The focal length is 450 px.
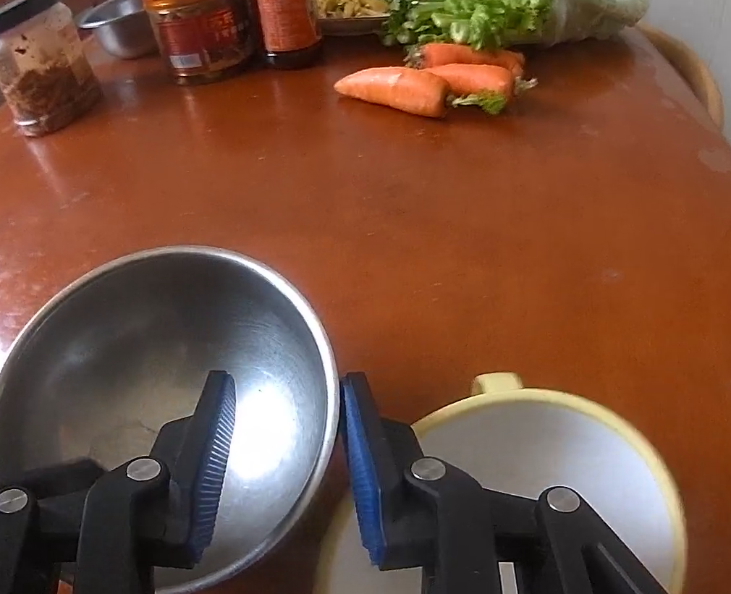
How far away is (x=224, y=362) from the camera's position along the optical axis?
0.158 metres

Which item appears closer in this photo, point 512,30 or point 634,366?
point 634,366

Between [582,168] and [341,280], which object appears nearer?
[341,280]

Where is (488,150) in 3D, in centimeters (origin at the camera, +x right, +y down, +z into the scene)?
(8.5, -9.7, 28.3)

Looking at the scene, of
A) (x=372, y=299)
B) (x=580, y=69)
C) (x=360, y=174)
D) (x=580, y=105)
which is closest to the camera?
(x=372, y=299)

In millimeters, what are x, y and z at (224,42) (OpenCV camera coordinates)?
(-117, -225, 334)

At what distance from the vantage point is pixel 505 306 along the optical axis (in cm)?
21.0

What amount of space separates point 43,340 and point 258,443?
8.9 cm

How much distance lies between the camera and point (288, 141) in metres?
0.292

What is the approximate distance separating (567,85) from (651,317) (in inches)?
9.77

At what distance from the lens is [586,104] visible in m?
0.327

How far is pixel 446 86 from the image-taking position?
28.4 cm

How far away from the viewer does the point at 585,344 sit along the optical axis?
0.196 m

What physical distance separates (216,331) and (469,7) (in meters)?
0.347

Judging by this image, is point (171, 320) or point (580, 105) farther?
point (580, 105)

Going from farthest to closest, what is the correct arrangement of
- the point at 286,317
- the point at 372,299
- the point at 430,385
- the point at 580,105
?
the point at 580,105 → the point at 372,299 → the point at 430,385 → the point at 286,317

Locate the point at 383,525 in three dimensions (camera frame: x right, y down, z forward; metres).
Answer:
(0.005, 0.042, 0.074)

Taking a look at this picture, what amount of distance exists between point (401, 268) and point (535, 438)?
0.115m

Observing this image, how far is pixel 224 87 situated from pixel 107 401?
30.5 cm

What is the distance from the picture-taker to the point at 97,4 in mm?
906

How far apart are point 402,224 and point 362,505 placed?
179 millimetres

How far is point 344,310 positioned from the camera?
8.23 inches

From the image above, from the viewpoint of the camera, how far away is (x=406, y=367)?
0.628ft
